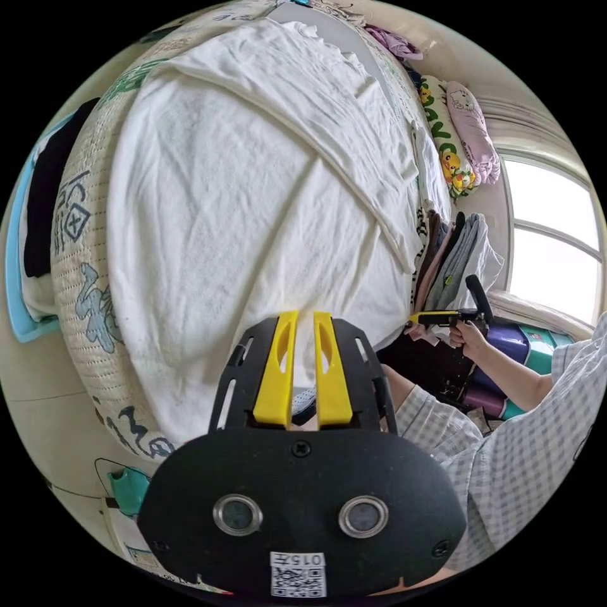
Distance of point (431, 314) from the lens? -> 31.4 centimeters
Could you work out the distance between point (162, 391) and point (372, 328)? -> 26.1 centimeters
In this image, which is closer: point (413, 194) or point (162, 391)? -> Point (162, 391)
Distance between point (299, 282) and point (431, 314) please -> 31.5 centimeters
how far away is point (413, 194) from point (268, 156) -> 37.1 centimeters
